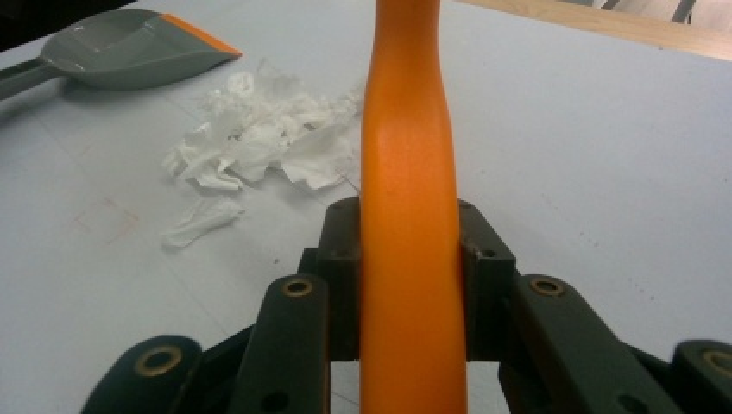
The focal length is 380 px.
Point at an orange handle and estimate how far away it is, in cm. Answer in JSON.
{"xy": [413, 323], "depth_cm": 7.6}
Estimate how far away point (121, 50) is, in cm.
42.3
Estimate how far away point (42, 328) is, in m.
0.204
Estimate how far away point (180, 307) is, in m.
0.204
